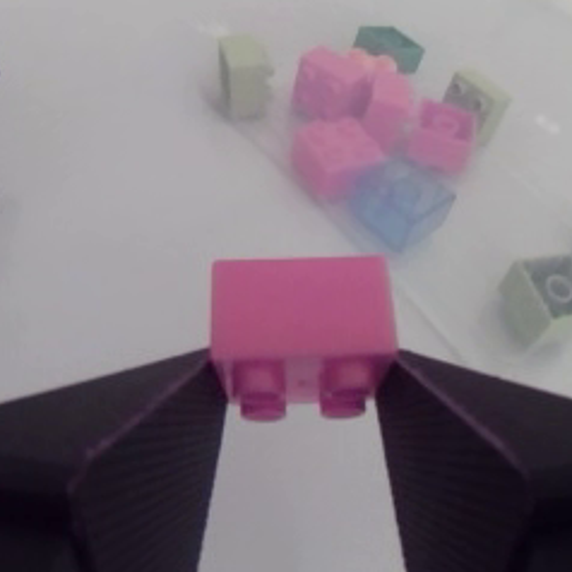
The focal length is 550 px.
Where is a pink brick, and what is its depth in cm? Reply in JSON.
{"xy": [301, 325], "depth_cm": 9.2}
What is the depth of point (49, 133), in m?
0.246
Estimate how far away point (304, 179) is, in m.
0.247
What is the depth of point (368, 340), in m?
0.092
